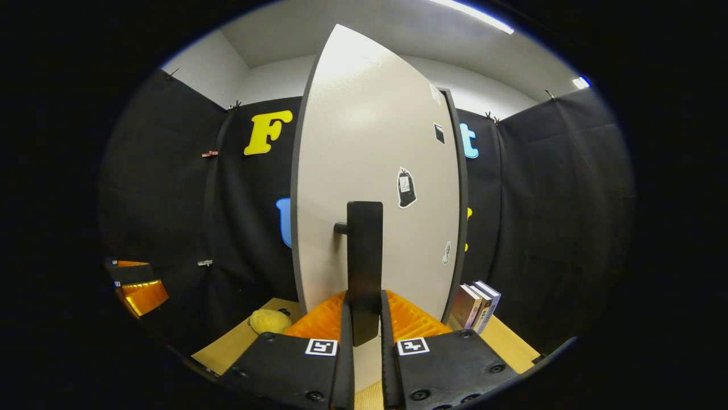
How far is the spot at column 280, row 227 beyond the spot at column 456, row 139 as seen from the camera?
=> My estimate is 0.447 m.
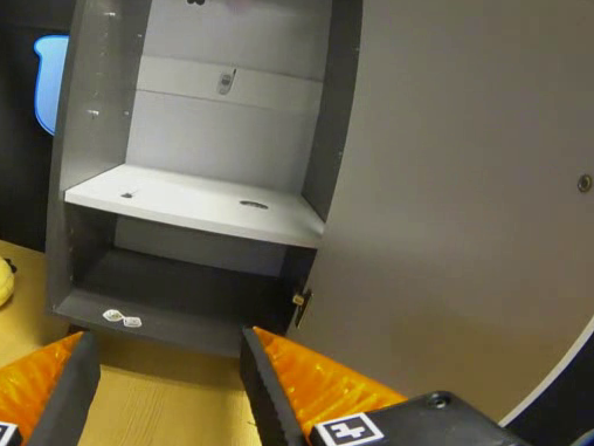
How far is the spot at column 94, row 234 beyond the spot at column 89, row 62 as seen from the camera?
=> My estimate is 0.196 m.
